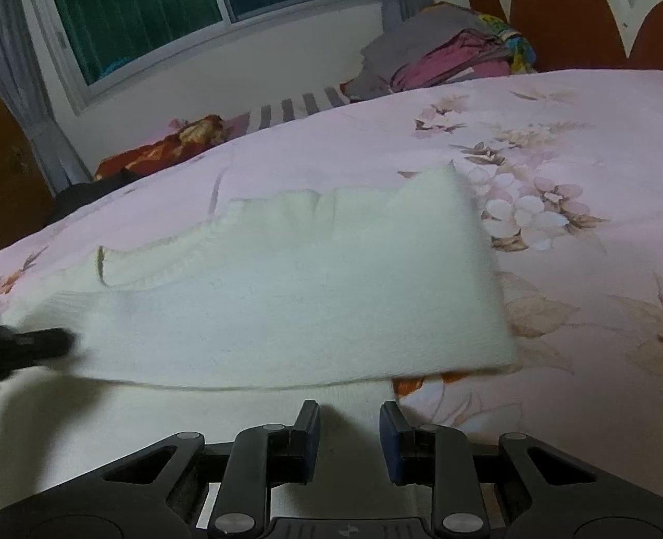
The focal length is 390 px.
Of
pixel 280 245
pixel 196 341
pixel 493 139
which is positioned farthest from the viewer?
pixel 493 139

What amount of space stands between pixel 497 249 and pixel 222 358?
6.75 inches

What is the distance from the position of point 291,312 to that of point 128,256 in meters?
0.204

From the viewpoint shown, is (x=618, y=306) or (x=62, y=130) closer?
(x=618, y=306)

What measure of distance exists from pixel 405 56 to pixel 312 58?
0.618 m

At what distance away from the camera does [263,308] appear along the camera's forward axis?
0.219 metres

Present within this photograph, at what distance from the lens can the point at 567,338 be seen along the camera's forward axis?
162mm

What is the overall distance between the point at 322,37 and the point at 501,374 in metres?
1.879

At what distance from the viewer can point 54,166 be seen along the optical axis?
1.585 m

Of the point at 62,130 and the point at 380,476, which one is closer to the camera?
the point at 380,476

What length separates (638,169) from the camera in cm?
24.7

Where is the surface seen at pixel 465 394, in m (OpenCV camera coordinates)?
(0.058, 0.053, 0.154)

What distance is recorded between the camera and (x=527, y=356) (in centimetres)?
16.1

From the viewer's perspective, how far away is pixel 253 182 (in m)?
0.364

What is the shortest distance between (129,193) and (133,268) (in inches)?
8.36

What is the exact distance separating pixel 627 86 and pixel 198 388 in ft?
2.083

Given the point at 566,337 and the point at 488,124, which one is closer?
the point at 566,337

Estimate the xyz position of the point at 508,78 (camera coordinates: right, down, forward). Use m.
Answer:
(0.242, -0.276, 0.460)

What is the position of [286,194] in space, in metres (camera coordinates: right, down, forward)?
(-0.037, -0.062, 0.318)

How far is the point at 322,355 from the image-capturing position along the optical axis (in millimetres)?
183

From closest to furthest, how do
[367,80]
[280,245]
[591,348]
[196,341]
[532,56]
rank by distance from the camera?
[591,348] → [196,341] → [280,245] → [532,56] → [367,80]

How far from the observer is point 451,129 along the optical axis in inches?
14.26

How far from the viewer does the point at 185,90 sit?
1.682 meters
